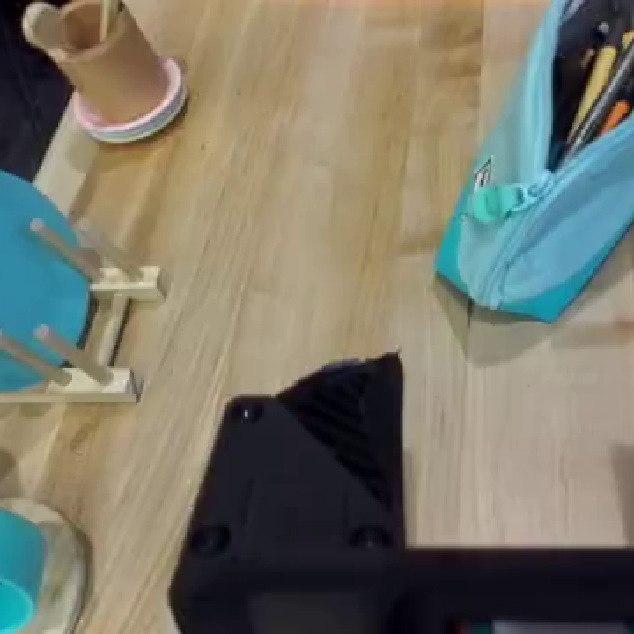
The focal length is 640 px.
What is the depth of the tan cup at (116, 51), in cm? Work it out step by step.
Real span ≈ 5.5 cm
Opposite edges: (71, 82), (142, 35)
Span in pixels = √((142 - 71)² + (82 - 35)²) = 85 px
Depth = focal length × real span / span in pixels = 640 × 5.5 / 85 = 41.4 cm
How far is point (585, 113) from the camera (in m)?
0.37
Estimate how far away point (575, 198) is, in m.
0.31
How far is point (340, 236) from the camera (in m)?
0.40
